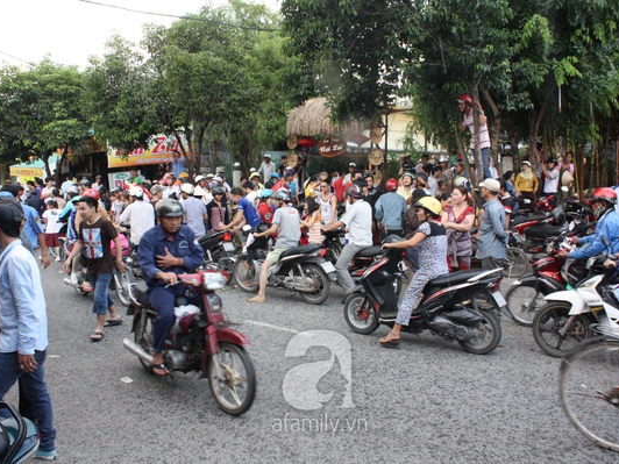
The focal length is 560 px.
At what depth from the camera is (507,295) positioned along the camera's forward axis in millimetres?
7093

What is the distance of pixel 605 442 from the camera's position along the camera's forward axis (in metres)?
3.86

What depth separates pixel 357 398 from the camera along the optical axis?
4.82 meters

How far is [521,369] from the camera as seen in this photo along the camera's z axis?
5.45m

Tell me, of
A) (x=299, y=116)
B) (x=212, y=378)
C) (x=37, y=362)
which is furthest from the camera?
(x=299, y=116)

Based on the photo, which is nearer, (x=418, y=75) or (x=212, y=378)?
(x=212, y=378)

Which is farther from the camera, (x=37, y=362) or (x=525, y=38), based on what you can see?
(x=525, y=38)

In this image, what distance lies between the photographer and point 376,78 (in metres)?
12.6

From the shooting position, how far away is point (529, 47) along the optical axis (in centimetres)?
1157

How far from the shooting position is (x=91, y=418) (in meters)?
4.53

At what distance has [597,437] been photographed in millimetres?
3905

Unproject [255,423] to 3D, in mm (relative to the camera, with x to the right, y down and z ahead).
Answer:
(-425, 1507, 4350)

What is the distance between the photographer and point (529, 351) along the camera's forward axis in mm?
5995

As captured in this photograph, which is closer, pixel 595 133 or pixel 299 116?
pixel 595 133

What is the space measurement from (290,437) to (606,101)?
11.0m

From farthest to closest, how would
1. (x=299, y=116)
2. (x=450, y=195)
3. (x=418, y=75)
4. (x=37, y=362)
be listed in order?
(x=299, y=116), (x=418, y=75), (x=450, y=195), (x=37, y=362)

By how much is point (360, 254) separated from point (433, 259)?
2.20 m

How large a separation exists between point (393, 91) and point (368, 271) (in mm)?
7642

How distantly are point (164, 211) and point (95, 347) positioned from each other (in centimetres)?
245

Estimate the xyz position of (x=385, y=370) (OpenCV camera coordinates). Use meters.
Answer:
(0.75, 1.36, 5.47)

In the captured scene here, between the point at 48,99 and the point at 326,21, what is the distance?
18.4 metres

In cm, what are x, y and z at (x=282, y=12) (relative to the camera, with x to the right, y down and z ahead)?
(-61, -491, 1240)

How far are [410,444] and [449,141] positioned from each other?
1328cm
